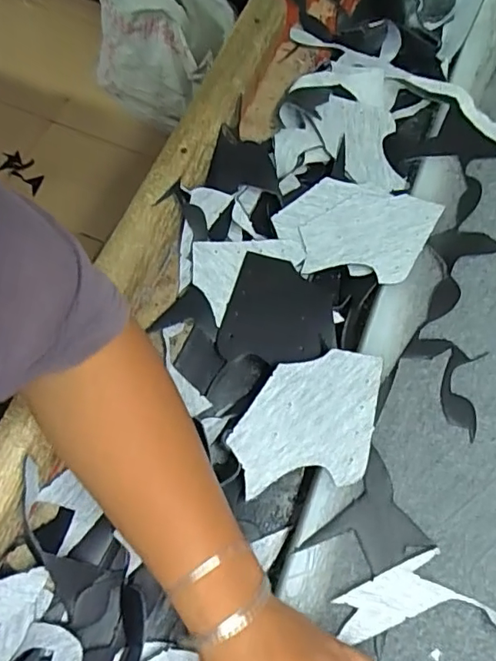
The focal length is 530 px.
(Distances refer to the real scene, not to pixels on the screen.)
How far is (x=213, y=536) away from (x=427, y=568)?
6.52 inches

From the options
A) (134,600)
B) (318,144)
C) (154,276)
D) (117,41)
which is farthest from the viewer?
(117,41)

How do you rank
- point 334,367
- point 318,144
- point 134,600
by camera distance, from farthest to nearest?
1. point 318,144
2. point 334,367
3. point 134,600

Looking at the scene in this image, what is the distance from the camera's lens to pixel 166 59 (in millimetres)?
1345

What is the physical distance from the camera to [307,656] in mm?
306

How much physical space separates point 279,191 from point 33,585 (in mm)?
376

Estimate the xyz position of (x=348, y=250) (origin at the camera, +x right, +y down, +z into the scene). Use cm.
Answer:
(9.3, -7.4, 48.5)

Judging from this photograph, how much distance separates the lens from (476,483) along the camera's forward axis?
0.404 meters

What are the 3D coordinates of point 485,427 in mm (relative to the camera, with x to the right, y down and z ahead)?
(191, 78, 422)

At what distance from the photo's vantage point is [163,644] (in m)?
0.375

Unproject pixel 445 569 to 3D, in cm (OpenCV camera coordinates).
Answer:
(14.1, 17.0, 37.7)

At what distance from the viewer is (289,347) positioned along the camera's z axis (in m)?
0.446

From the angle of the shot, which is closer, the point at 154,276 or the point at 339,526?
the point at 339,526

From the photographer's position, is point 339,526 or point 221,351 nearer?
point 339,526

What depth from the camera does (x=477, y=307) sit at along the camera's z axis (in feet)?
1.519

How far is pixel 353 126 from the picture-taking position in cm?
54.5

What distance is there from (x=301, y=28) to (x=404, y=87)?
137mm

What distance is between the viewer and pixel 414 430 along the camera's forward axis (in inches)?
16.48

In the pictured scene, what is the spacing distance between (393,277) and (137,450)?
10.96 inches

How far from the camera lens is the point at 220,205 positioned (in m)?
0.490

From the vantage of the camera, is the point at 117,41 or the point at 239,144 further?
the point at 117,41

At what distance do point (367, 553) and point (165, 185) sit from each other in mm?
341

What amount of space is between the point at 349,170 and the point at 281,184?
89mm
